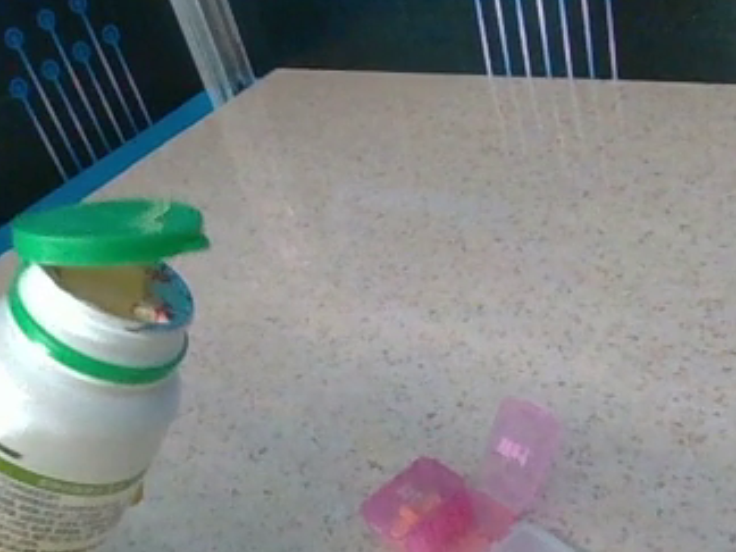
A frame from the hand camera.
**Question:** Where along the depth axis is the containers at (509, 544), counting from the camera?
**Answer:** 32.4 cm.

**Question:** the spot at (348, 387) or the spot at (389, 3) nearer to camera
**Answer:** The spot at (348, 387), it seems.

**Question:** Which is nearer in depth, the spot at (262, 189) or the spot at (28, 71)?
**Answer:** The nearer one is the spot at (262, 189).

**Question:** Is the spot at (512, 232) located more distant from the camera compared to the spot at (69, 335)?
**Answer:** yes

**Question:** Depth to the spot at (332, 294), please.
**Answer:** Maybe 53.9 cm.

**Question:** What's the spatial distance between the spot at (348, 387) and the containers at (509, 544)?
**Answer:** Around 15.7 cm.

**Question:** I need the actual distance from the spot at (332, 294) to the spot at (28, 71), not the on-screen one.
**Answer:** roughly 43.5 cm

